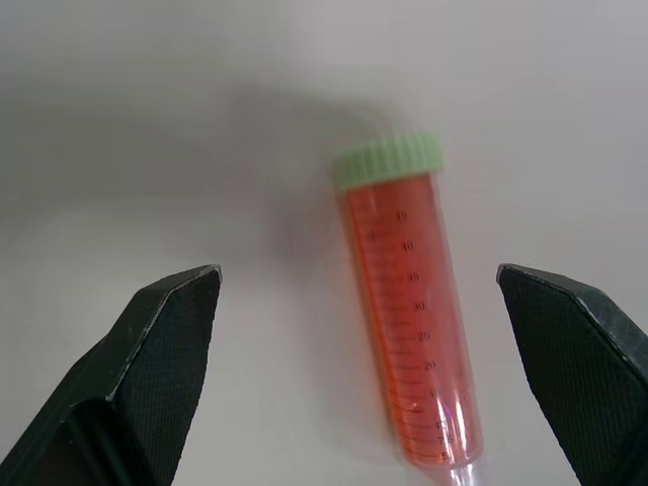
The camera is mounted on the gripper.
Operator: Is the surface at (358,421) more in the foreground than the surface at (533,288)? Return a boolean.
Robot: false
Operator: Does the surface at (435,314) sit beyond the 7.7 centimeters mark from the camera? Return a boolean.
Robot: true
Operator: Distance of the surface at (304,371) from the lens? Answer in cm. No need to be exact. Digits only.
Robot: 14
Operator: Please tell me the depth of the surface at (411,168) as seen from the camera. Answer in cm. No need to be exact. Digits only.
Robot: 12
Operator: How far away from the viewer does the surface at (369,167) sit? Answer in cm. No need to be exact. Digits only.
Robot: 12
